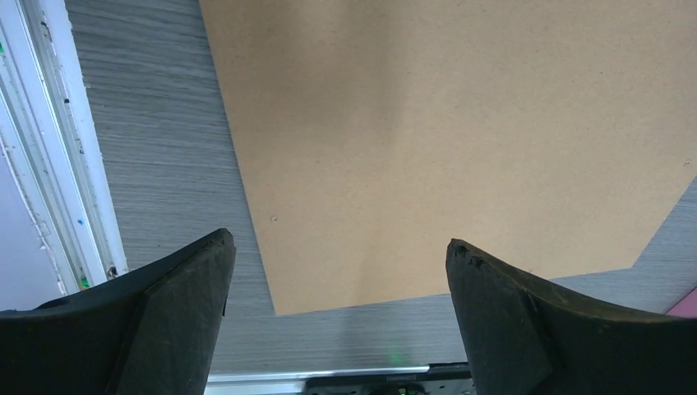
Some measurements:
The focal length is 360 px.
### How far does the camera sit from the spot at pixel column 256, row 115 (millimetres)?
Roughly 181 mm

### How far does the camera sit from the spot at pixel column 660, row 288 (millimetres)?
Roughly 347 mm

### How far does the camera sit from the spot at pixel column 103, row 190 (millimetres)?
Roughly 195 mm

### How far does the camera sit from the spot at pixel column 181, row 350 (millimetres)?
Roughly 100 mm

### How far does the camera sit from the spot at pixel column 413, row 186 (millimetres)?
Roughly 224 mm

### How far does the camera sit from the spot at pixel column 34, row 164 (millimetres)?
Roughly 182 mm

